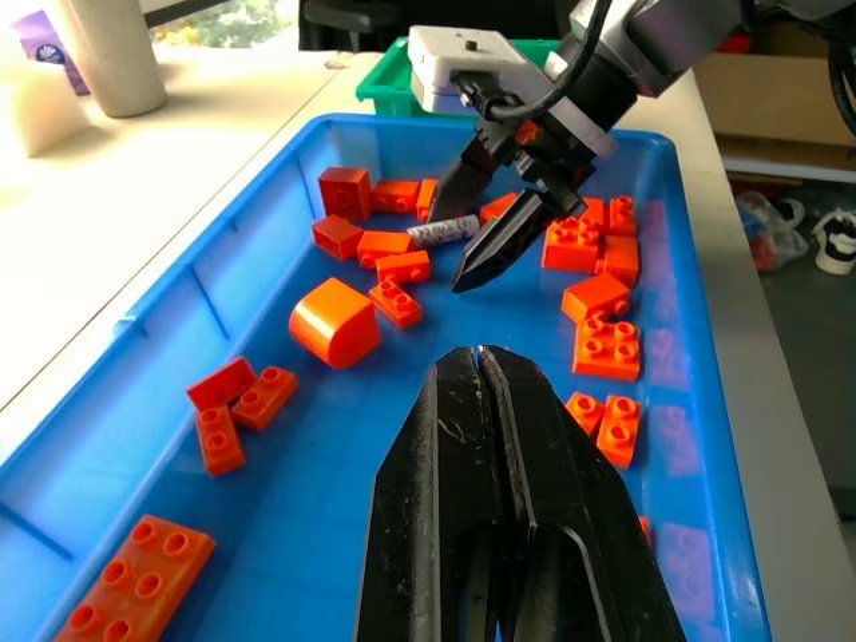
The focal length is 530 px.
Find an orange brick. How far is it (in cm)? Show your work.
Position in the image: (605, 347)
Opposite edges: (576, 344), (639, 353)
Size in the image = √((639 - 576)² + (353 - 344)²) = 64 px
Real size ≈ 2.9 cm
Distance from the camera = focal length × real size / size in the image = 530 × 2.9 / 64 = 24.0 cm
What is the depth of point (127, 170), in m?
0.478
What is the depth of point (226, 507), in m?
0.215
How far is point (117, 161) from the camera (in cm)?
49.7
